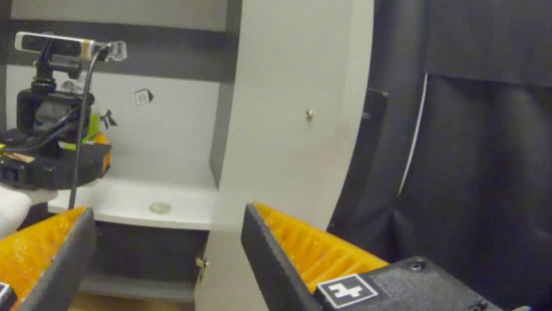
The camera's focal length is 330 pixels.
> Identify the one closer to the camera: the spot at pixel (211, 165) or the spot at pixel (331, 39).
The spot at pixel (331, 39)
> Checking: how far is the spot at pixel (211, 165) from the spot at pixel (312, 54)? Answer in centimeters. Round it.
Approximately 52 cm
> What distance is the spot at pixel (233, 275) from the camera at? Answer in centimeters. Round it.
Approximately 36 cm
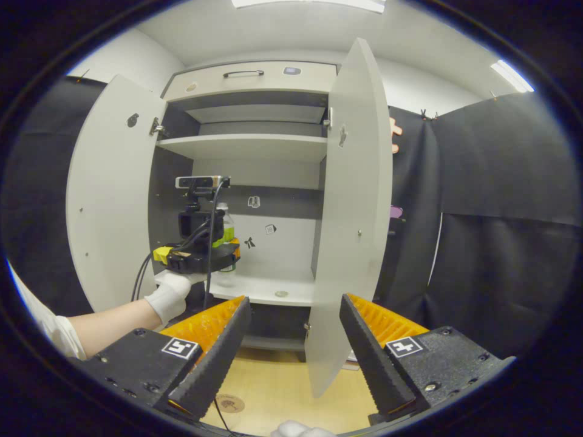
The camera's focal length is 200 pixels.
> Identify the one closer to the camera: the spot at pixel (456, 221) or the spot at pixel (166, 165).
The spot at pixel (166, 165)
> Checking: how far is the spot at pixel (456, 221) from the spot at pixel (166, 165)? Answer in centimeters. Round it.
Approximately 137 cm
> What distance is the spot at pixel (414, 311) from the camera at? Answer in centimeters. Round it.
Approximately 98 cm
